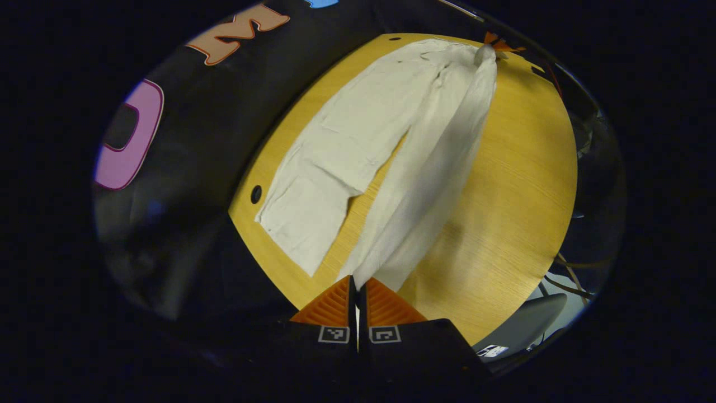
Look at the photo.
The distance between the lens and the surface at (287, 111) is 43.6 cm.
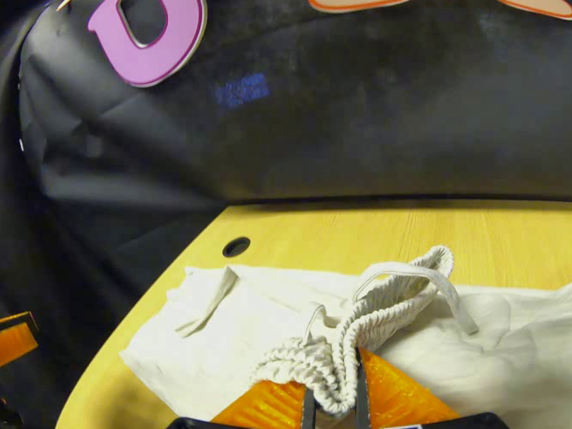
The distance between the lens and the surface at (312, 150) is 30.6 cm.
